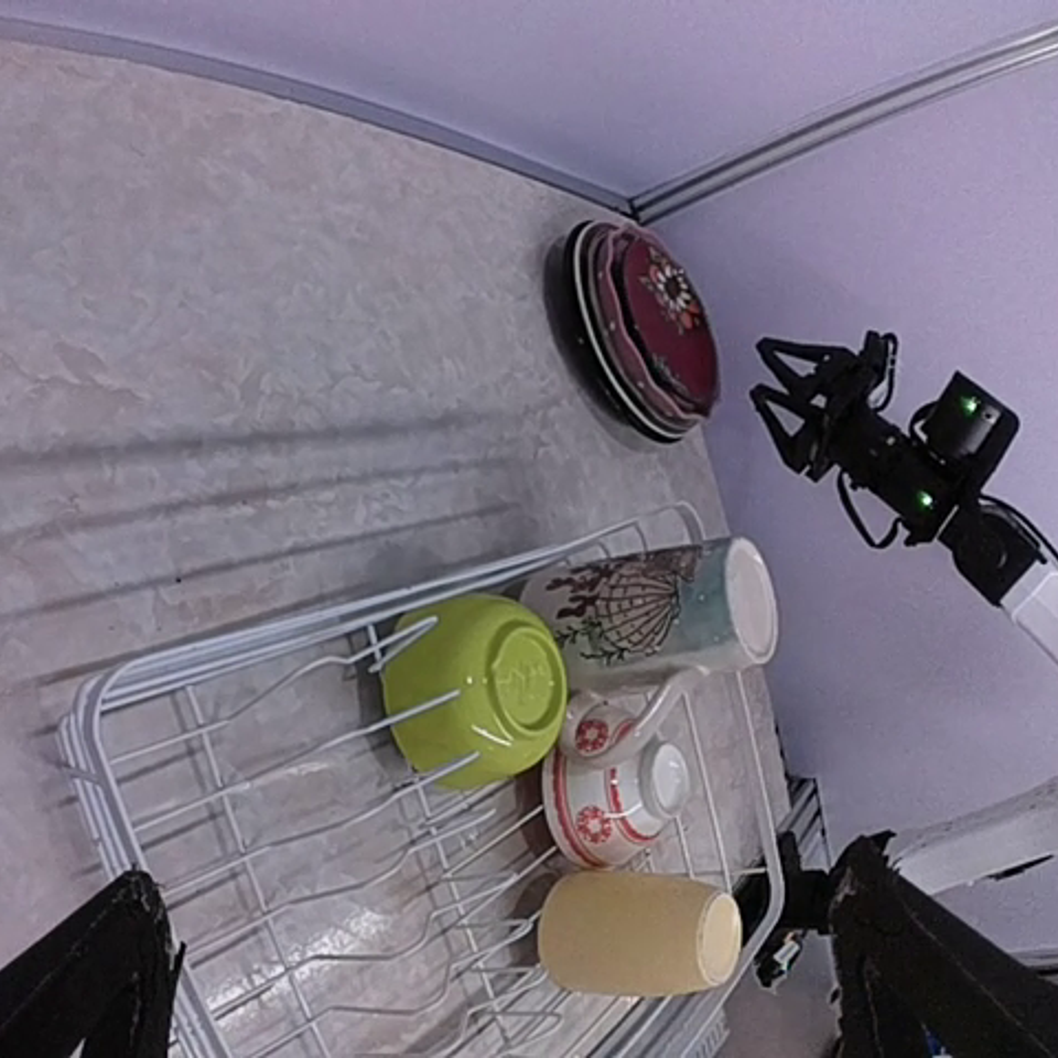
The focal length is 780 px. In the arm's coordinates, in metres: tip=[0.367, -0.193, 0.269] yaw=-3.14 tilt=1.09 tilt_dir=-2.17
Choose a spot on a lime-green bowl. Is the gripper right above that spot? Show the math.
Lime-green bowl: pixel (490, 651)
Going straight down, the gripper lands at: (18, 823)
Offset right in the picture ≈ 0.203 m
Offset up in the picture ≈ 0.096 m
Picture right, in the arm's axes = (cos(yaw), sin(yaw)) = (cos(-3.14), sin(-3.14)) = (-1.000, -0.002)
Picture up, in the arm's axes = (-sin(yaw), cos(yaw)) = (0.002, -1.000)
Move = offset right · picture right + offset up · picture up = 0.203 · (-1.000, -0.002) + 0.096 · (0.002, -1.000) = (-0.203, -0.096) m
Goal = tip + move = (0.367, -0.193) + (-0.203, -0.096) = (0.164, -0.289) m
Distance to move = √((-0.203)² + (-0.096)²) = 0.225 m
Lined up (within 0.02 m)? 0.225 ≥ 0.02, so no
